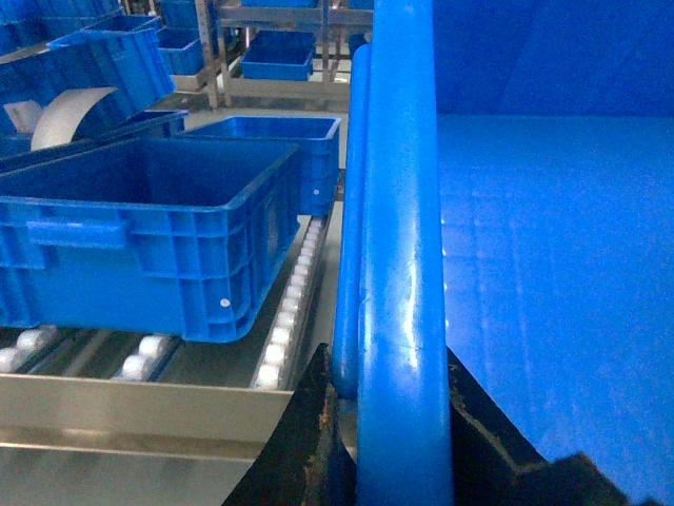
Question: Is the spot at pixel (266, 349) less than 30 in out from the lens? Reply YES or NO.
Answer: YES

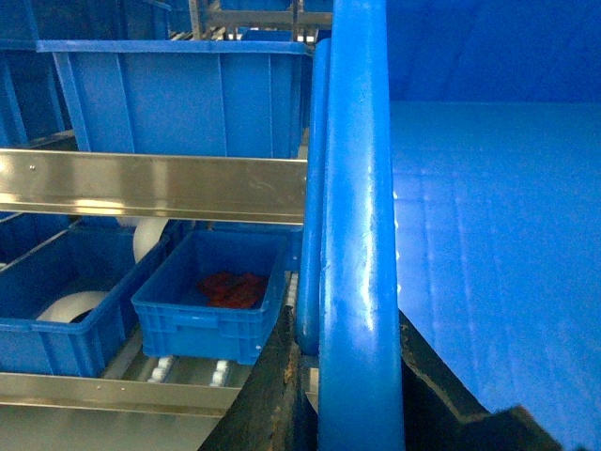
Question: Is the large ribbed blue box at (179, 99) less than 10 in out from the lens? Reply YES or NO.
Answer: NO

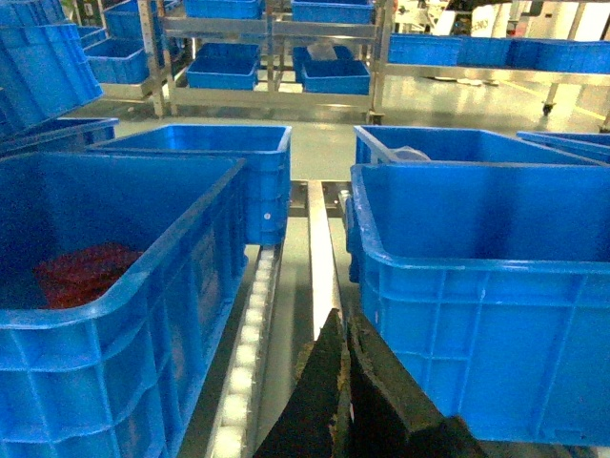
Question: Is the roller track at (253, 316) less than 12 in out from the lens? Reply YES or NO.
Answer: NO

